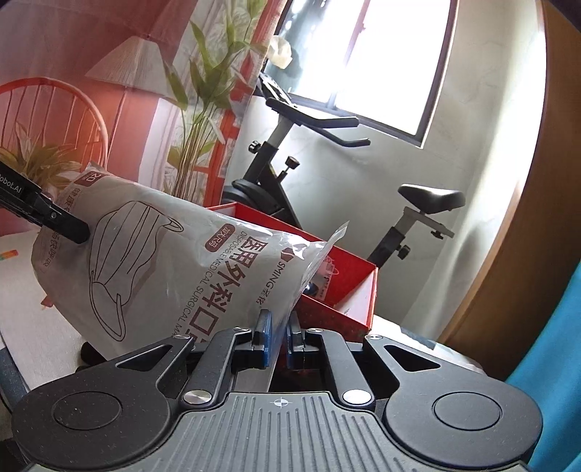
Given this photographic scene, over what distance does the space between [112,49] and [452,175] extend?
127.0 cm

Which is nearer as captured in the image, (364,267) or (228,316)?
(228,316)

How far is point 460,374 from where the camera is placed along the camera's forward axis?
0.06 m

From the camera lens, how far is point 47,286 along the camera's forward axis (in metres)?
0.16

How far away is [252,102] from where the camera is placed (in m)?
1.26

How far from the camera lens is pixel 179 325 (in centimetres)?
14.2

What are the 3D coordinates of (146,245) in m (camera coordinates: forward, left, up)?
(0.156, 0.082, 0.005)

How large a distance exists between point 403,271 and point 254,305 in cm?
118.0

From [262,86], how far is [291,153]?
0.44m

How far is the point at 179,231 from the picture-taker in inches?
6.25

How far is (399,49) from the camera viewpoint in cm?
102.4

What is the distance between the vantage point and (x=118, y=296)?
15.2 cm

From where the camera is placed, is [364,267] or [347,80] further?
[347,80]

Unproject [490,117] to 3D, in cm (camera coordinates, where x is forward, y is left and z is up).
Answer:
(81.0, -95.3, 61.3)

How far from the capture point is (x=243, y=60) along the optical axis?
0.71m

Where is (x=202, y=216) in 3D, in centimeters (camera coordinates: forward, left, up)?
(16.6, 4.7, 2.4)

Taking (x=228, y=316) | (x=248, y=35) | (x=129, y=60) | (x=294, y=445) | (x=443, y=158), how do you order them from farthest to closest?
(x=443, y=158) → (x=248, y=35) → (x=129, y=60) → (x=228, y=316) → (x=294, y=445)

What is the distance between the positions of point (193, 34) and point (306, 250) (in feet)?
2.31

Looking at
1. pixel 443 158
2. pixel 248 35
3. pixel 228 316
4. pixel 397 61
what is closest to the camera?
pixel 228 316

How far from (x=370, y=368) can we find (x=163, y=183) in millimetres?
780

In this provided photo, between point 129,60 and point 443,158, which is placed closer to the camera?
point 129,60

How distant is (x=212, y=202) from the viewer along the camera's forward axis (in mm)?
960

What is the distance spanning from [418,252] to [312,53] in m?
1.23
